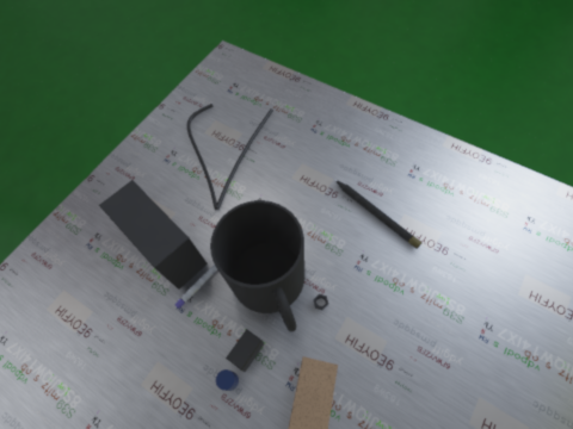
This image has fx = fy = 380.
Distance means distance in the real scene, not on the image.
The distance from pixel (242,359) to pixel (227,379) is 25mm.
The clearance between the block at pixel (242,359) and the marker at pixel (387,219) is 210mm.
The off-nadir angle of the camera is 27°.
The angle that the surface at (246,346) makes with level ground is 0°.
